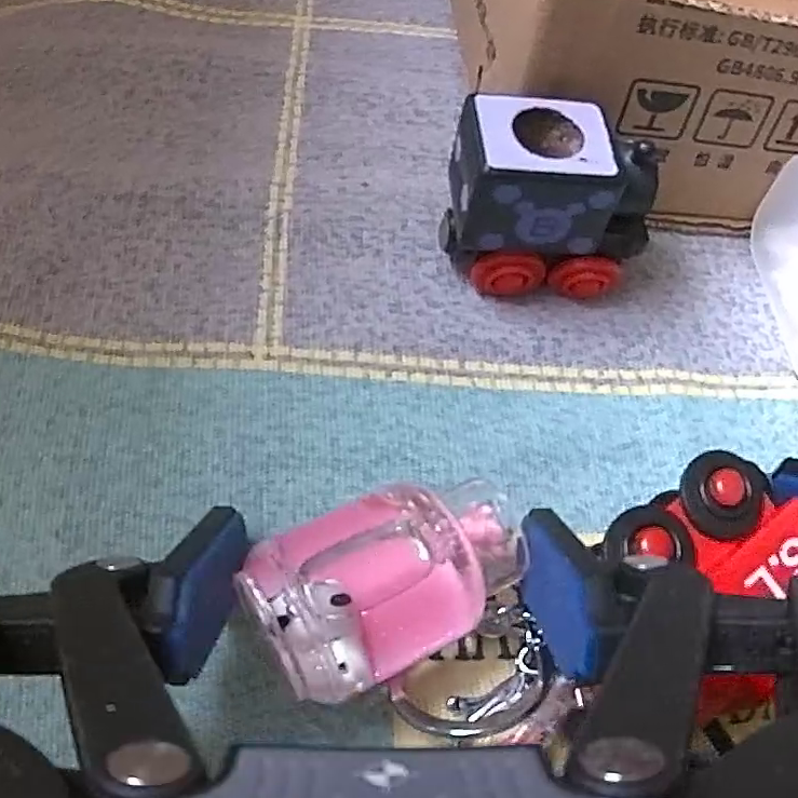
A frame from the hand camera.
The cardboard box seen at (x=773, y=76) would end up on which side, left or right, if the picture were turned through 180°? left
Suppose a tracker confused the two and placed the black toy train at the red toy train car's location. In the image, is its error toward the left or right? right
Would the red toy train car get closer to the centre if the camera's view shifted left? no
